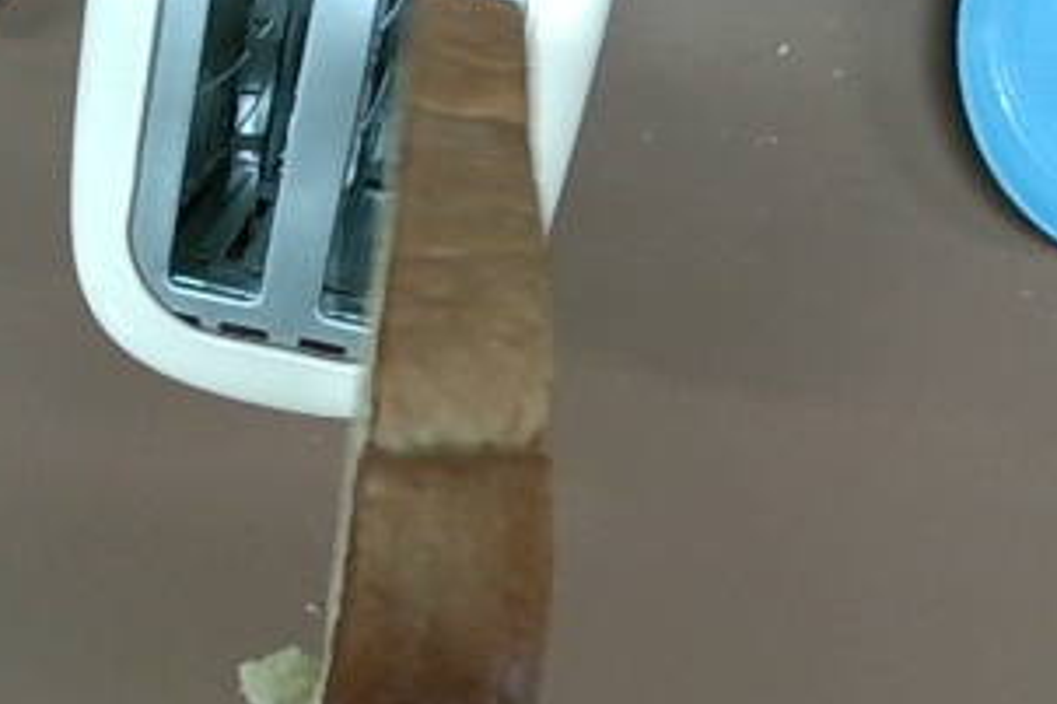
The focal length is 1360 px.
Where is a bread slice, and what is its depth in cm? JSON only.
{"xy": [442, 499], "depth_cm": 13.0}
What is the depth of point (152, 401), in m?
0.554
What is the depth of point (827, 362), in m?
0.544
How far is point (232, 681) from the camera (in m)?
0.605
